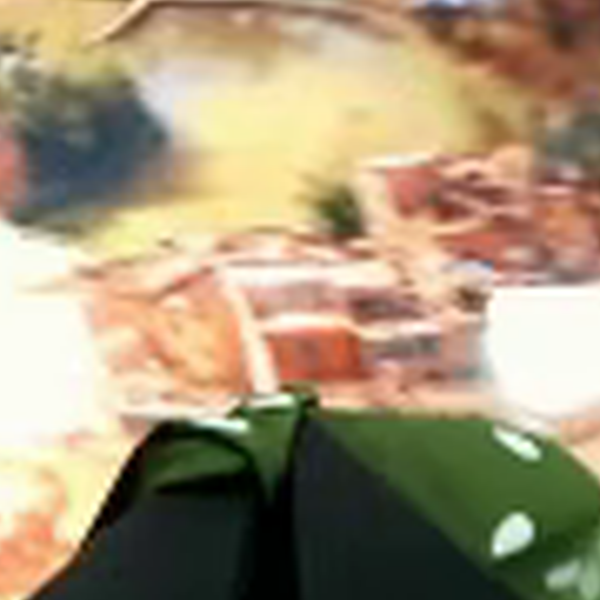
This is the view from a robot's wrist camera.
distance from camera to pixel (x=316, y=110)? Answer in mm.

655 millimeters.

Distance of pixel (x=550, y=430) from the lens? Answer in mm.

657 millimeters.

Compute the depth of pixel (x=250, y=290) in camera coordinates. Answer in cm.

60.1 centimeters.

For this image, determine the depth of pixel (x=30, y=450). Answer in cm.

52.5 centimeters.

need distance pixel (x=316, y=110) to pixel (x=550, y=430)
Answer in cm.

16.1 centimeters.

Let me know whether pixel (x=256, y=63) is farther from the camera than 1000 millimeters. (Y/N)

N.

